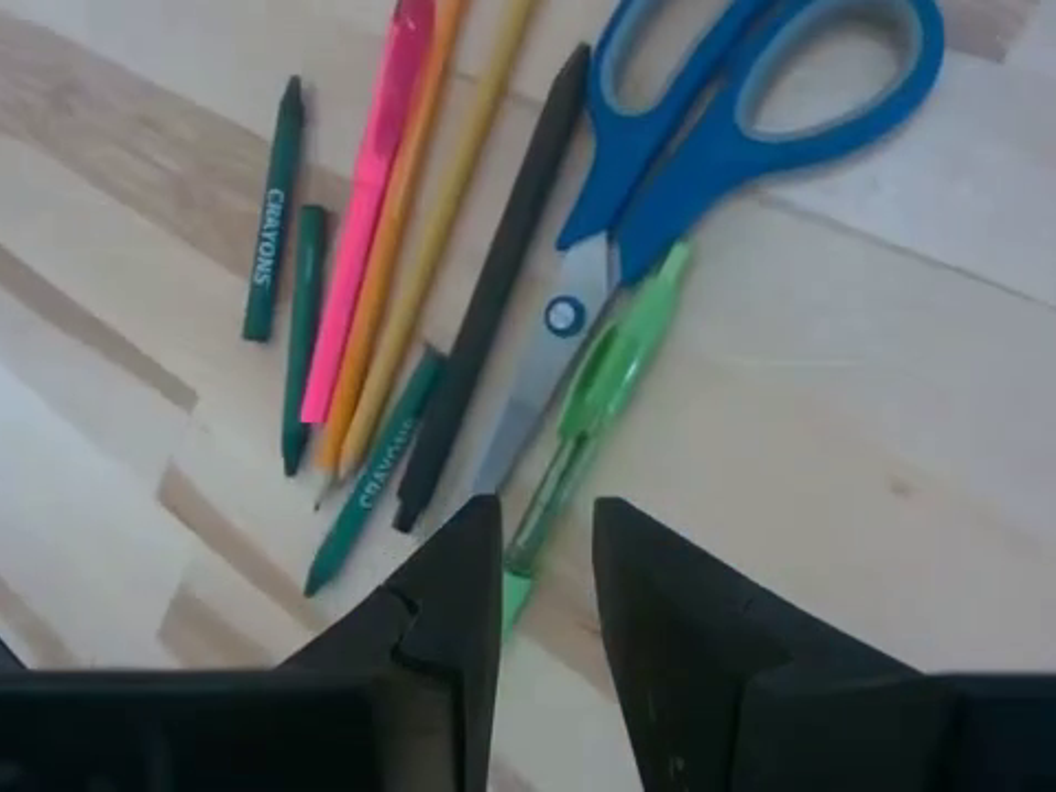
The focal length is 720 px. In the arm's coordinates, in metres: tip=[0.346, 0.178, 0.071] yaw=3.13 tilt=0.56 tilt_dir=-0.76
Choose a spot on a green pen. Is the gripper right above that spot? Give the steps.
Green pen: pixel (599, 397)
Going straight down, the gripper lands at: (656, 476)
Offset right in the picture: about -0.014 m
Offset up in the picture: about 0.020 m
Picture right, in the arm's axes = (cos(yaw), sin(yaw)) = (cos(3.13), sin(3.13)) = (-1.000, 0.012)
Picture up, in the arm's axes = (-sin(yaw), cos(yaw)) = (-0.012, -1.000)
Move = offset right * picture right + offset up * picture up = -0.014 * (-1.000, 0.012) + 0.020 * (-0.012, -1.000) = (0.014, -0.020) m
New position = tip + move = (0.346, 0.178) + (0.014, -0.020) = (0.360, 0.158) m
Distance to move = sqrt(0.014^2 + (-0.020)^2) = 0.024 m
Lined up (within 0.02 m)? 0.024 >= 0.02, so no
